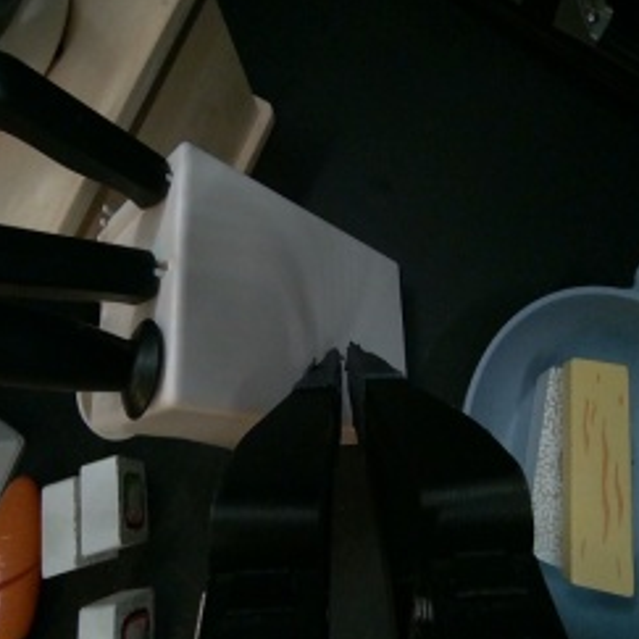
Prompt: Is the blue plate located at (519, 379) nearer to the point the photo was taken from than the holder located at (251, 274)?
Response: no

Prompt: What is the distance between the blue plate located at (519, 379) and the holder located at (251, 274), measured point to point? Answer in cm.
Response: ~15.3 centimeters

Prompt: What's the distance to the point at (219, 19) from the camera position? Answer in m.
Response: The point at (219, 19) sits about 0.226 meters away.

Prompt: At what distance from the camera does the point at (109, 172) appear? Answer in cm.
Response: About 12.8 centimeters.

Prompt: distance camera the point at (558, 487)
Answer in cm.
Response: Roughly 19.0 centimeters from the viewpoint.

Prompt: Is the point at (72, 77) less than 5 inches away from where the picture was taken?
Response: no

